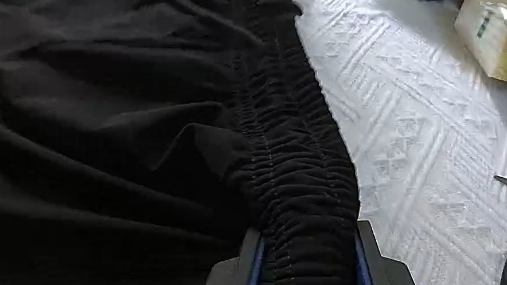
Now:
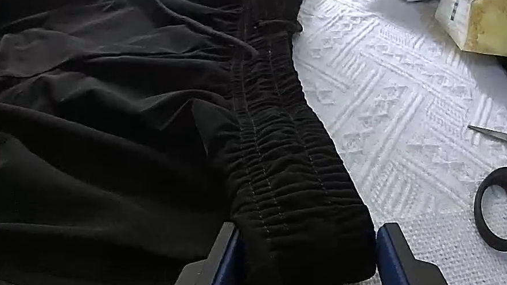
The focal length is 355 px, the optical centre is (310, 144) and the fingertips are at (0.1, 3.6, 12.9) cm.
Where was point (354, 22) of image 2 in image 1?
[362, 22]
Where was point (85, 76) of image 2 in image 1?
[49, 68]
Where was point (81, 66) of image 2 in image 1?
[44, 54]
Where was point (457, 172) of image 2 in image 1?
[483, 239]
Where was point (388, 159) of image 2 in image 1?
[408, 223]
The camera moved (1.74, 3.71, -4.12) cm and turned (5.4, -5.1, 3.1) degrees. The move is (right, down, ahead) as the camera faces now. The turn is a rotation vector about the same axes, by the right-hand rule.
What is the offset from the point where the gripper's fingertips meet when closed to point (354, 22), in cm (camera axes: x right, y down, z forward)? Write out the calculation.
Same point in image 1: (362, 22)
Lens distortion: small
Without the rotation = (362, 22) rotated by (-5.4, 5.1, -3.1) degrees = (387, 53)
Shift in x = 387 - 354 = 33 px
Pixels from centre = 387 - 310 = 77 px
Depth = (focal length × move right - pixels from centre × move ahead) / shift = (355 × 1.74 - 77 × (-4.12)) / 33 = (617.7 - (-317.24)) / 33 = 934.94 / 33 = 28.3 cm
Right of the camera ≈ 3.7 cm
Down from the camera ≈ -10.2 cm
From the fingertips = (right, down, depth) - fingertips = (3.7, -10.2, 28.3) - (0.1, 3.6, 12.9) = (3.6, -13.8, 15.4) cm
Between the fingers? no
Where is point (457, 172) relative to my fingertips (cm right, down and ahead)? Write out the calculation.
Same point in image 1: (483, 239)
Lens distortion: too large to triangulate
Depth ≈ 17.2 cm
Right of the camera ≈ 7.6 cm
Down from the camera ≈ 1.4 cm
From the fingertips = (right, down, depth) - fingertips = (7.6, 1.4, 17.2) - (0.1, 3.6, 12.9) = (7.5, -2.2, 4.3) cm
Between the fingers? no
